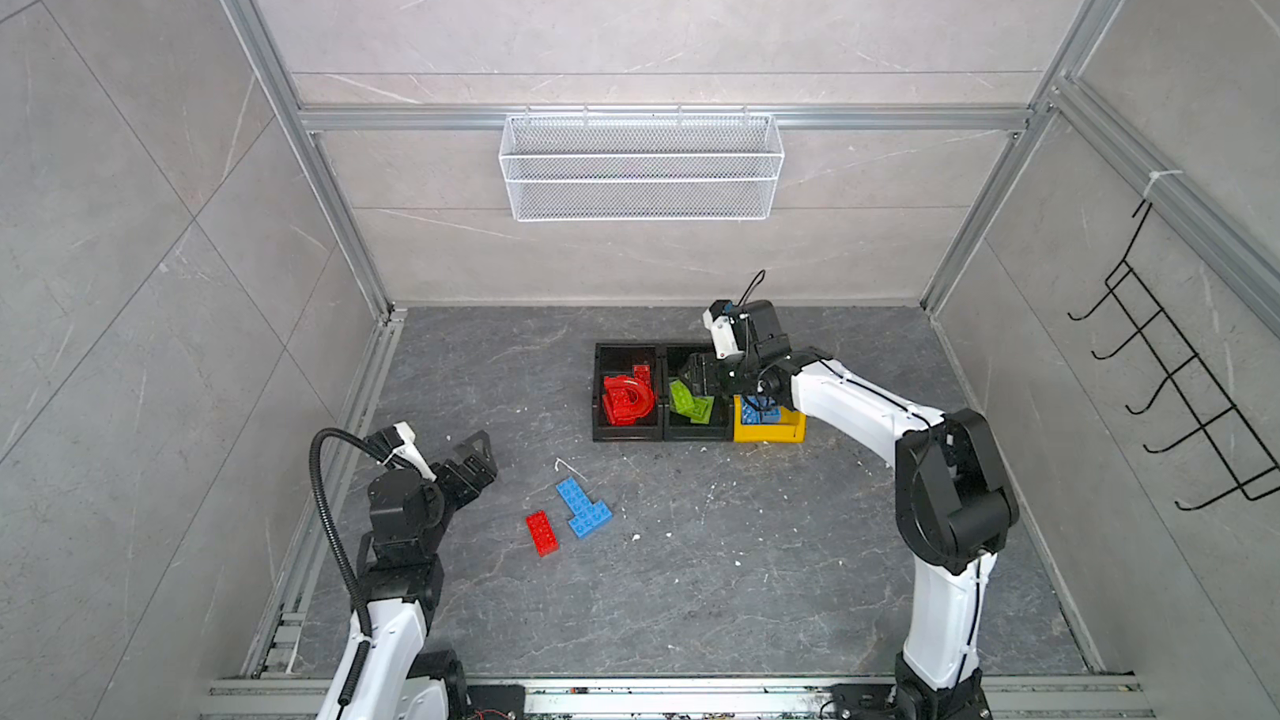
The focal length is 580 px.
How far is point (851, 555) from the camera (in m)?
0.890
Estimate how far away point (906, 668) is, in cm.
67.2
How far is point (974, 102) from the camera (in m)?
0.933
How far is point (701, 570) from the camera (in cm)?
87.7
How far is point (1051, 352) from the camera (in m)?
0.940
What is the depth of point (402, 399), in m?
1.083
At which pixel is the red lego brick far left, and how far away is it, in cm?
(543, 535), 89.4 cm
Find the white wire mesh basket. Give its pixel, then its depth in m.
(707, 172), 0.903 m
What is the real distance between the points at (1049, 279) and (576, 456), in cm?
83.5
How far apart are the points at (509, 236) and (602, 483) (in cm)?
51.7
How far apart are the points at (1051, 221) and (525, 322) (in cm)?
96.7
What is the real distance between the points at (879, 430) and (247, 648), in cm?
93.3
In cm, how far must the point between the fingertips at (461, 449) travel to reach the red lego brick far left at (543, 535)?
18.8
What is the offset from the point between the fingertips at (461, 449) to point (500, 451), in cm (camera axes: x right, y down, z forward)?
2.0, 3.1, 16.4
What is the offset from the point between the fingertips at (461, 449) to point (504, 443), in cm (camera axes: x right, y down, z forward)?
2.6, 1.9, 17.3
